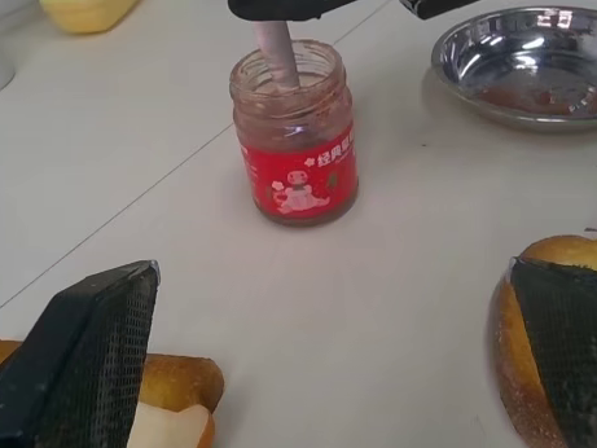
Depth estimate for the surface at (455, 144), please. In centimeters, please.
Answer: I'd say 31 centimeters.
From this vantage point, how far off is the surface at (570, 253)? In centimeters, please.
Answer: Roughly 21 centimeters.
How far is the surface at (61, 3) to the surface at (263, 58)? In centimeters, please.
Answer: About 34 centimeters, straight-line.
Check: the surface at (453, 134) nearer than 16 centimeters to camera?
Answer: No
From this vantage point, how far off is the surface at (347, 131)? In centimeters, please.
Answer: I'd say 25 centimeters.
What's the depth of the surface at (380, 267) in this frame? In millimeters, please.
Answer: Close to 251 millimeters.
